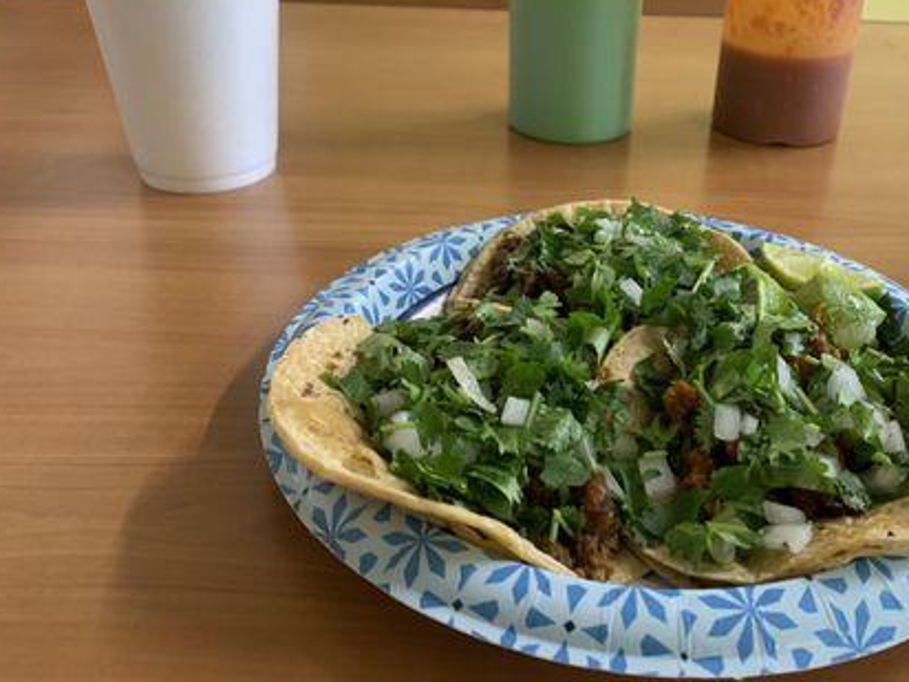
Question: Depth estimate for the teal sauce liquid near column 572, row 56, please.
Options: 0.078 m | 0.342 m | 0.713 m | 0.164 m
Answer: 0.713 m

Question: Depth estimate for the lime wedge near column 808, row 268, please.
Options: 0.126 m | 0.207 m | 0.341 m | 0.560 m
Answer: 0.560 m

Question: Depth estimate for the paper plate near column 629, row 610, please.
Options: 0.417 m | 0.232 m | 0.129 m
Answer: 0.417 m

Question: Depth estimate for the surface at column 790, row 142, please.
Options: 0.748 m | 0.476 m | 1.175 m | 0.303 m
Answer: 0.748 m

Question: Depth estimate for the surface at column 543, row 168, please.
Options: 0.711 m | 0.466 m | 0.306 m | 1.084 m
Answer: 0.711 m

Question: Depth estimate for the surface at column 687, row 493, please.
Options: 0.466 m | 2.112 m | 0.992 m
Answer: 0.466 m

